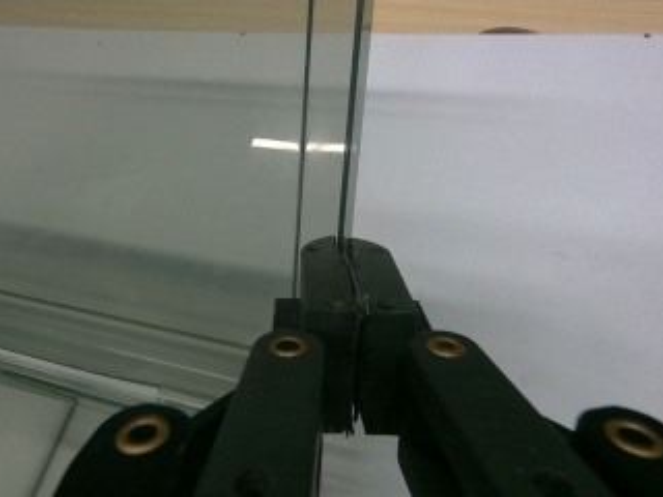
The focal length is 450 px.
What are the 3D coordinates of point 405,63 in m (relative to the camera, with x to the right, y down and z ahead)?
(0.037, -0.093, 0.228)

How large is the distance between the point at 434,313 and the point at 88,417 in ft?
0.43

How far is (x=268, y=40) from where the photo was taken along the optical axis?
24.9 centimetres

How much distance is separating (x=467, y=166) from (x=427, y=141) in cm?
2.1

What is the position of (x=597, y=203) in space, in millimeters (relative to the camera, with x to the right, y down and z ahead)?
(103, -17, 181)

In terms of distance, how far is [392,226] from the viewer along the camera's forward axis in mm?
186

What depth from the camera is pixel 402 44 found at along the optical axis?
235 mm

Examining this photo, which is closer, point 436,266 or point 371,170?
point 436,266

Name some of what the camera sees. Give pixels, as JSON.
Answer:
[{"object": "lid", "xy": [73, 197]}]

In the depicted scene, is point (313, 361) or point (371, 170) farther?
point (371, 170)

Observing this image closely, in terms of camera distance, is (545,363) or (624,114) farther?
(624,114)

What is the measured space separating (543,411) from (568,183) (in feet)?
0.30

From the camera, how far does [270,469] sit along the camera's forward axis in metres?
0.05

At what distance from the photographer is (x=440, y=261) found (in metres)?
0.18

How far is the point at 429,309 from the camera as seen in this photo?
0.17 meters

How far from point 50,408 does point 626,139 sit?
0.830 feet

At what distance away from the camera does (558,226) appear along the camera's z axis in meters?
0.18

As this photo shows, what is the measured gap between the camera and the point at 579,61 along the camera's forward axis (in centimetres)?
21.5
